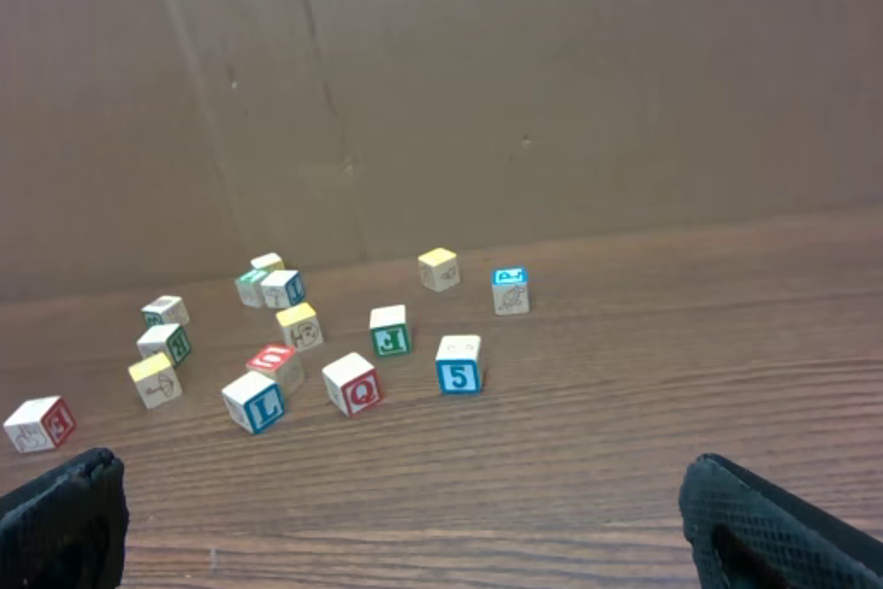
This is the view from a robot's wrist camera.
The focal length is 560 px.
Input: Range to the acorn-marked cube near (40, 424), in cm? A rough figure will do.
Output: 42 centimetres
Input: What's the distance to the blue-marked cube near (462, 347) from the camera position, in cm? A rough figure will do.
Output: 40 centimetres
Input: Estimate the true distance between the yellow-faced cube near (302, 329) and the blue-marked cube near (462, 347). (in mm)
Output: 158 millimetres
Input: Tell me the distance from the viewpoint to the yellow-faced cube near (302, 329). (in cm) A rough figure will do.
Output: 49 centimetres
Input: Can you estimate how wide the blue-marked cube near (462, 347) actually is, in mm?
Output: 32 millimetres
